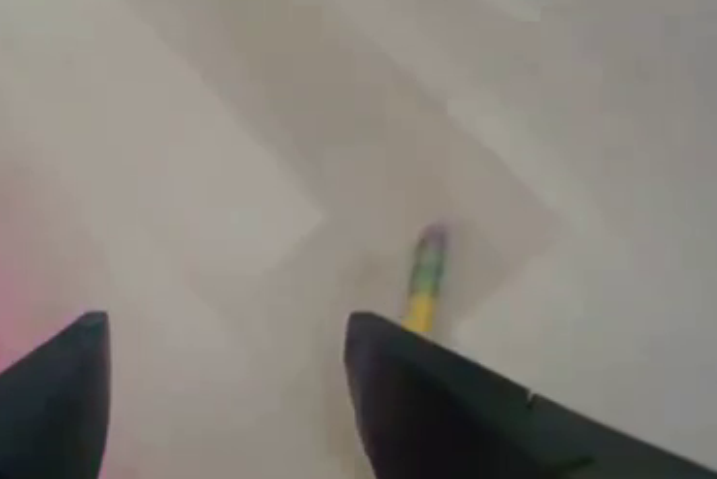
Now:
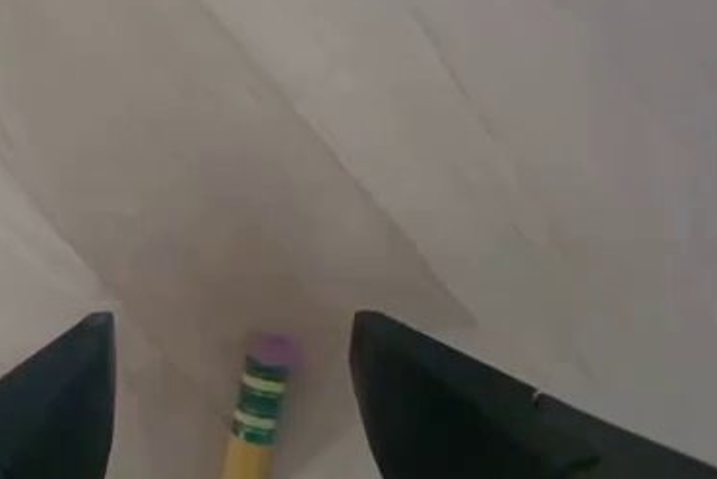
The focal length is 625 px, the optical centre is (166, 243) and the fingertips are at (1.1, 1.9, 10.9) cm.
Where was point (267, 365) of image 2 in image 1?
[431, 247]
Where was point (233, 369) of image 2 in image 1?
[409, 249]
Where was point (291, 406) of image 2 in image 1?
[449, 273]
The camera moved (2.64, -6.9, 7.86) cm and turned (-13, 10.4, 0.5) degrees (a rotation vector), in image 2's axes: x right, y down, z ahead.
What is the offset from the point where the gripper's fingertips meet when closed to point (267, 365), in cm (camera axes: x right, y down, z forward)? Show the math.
Match in image 1: (431, 247)
Lens distortion: small
Corrected for the turn = (431, 247) rotated by (13, -10.4, -0.5) degrees = (309, 105)
Parallax in y = 105 - 365 = -260 px
Pixels from centre = 105 - 243 = -138 px
Depth = (focal length * move down - pixels from centre * move ahead) / parallax = (625 * (-6.9) - (-138) * 7.86) / (-260) = (-4312.5 - (-1084.68)) / (-260) = -3227.82 / (-260) = 12.4 cm
Right of the camera = (x - centre x) * depth / focal length = (267 - 166) * 12.4 / 625 = 2.0 cm
Down from the camera = (y - centre y) * depth / focal length = (365 - 243) * 12.4 / 625 = 2.4 cm
Offset = (right, down, depth) - fingertips = (2.0, 2.4, 12.4) - (1.1, 1.9, 10.9) = (0.9, 0.5, 1.5) cm
If I closed now, would that point be between the fingertips? maybe
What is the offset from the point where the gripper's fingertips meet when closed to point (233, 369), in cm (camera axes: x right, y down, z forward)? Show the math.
Match in image 1: (409, 249)
Lens distortion: small
Corrected for the turn = (409, 249) rotated by (13, -10.4, -0.5) degrees = (289, 106)
Parallax in y = 106 - 369 = -263 px
Pixels from centre = 106 - 243 = -137 px
Depth = (focal length * move down - pixels from centre * move ahead) / parallax = (625 * (-6.9) - (-137) * 7.86) / (-263) = (-4312.5 - (-1076.82)) / (-263) = -3235.68 / (-263) = 12.3 cm
Right of the camera = (x - centre x) * depth / focal length = (233 - 166) * 12.3 / 625 = 1.3 cm
Down from the camera = (y - centre y) * depth / focal length = (369 - 243) * 12.3 / 625 = 2.5 cm
Offset = (right, down, depth) - fingertips = (1.3, 2.5, 12.3) - (1.1, 1.9, 10.9) = (0.2, 0.6, 1.4) cm
If I closed now, would that point be between the fingertips? maybe
